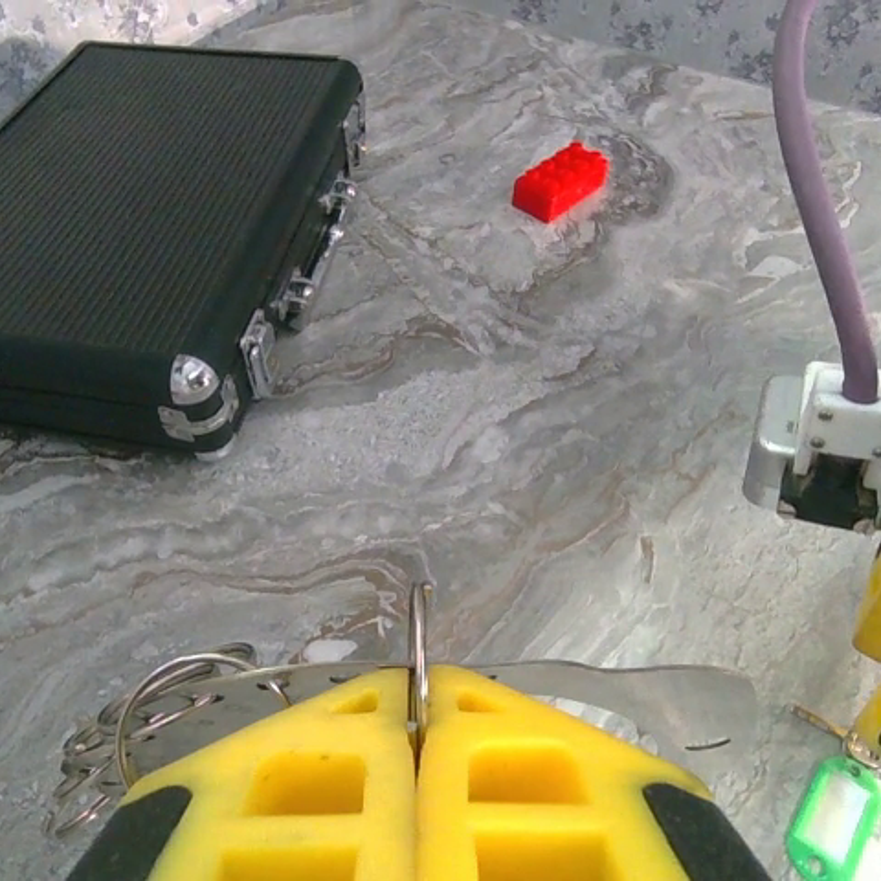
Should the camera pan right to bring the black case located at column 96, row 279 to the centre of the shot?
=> no
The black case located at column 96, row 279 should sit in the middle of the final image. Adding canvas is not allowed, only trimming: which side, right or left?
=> right
